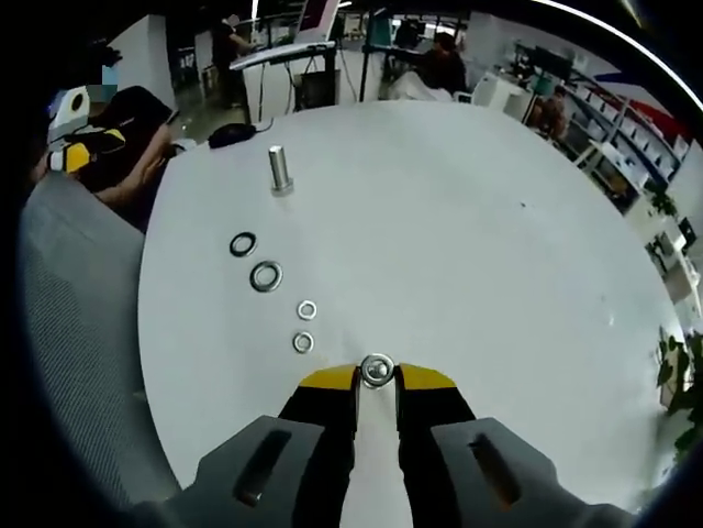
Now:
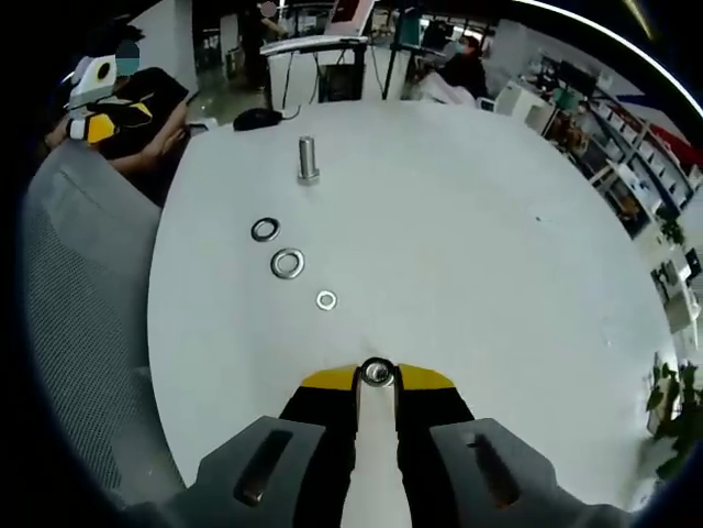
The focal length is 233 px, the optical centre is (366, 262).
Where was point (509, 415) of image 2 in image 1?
[509, 408]
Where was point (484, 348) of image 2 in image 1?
[475, 342]
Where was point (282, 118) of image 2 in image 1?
[256, 131]
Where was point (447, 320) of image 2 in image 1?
[433, 318]
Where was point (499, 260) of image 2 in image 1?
[483, 251]
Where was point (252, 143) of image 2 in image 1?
[226, 159]
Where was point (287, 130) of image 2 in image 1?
[261, 143]
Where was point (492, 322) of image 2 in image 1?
[481, 315]
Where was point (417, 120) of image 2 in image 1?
[391, 119]
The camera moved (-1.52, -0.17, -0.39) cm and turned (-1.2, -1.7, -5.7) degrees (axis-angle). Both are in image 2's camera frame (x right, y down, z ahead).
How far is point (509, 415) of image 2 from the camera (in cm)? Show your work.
Same point in image 1: (509, 408)
Lens distortion: too large to triangulate
Depth by eye: about 16.8 cm
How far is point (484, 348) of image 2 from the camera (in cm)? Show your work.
Same point in image 1: (475, 342)
Lens distortion: too large to triangulate
Depth by eye: about 20.7 cm
